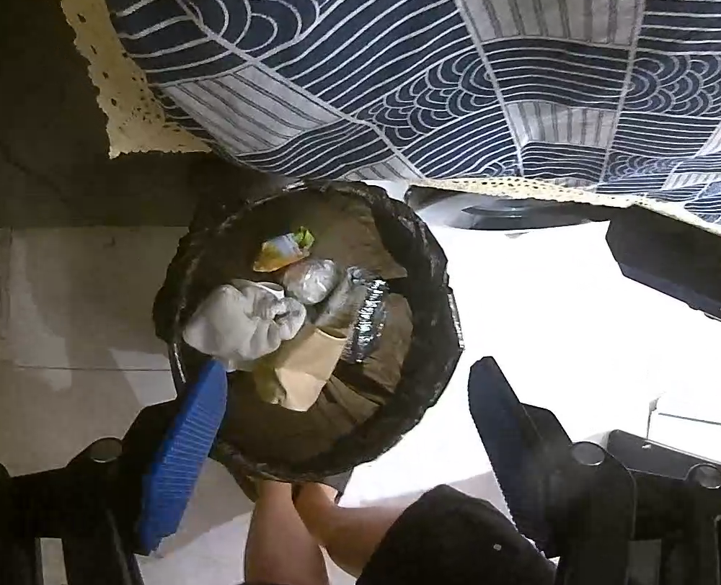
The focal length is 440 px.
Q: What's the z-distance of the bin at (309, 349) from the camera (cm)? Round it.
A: around 39cm
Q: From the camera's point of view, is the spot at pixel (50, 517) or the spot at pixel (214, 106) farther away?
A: the spot at pixel (214, 106)
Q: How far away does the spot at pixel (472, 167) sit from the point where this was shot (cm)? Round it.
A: around 32cm
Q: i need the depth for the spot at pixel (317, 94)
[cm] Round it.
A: around 18cm
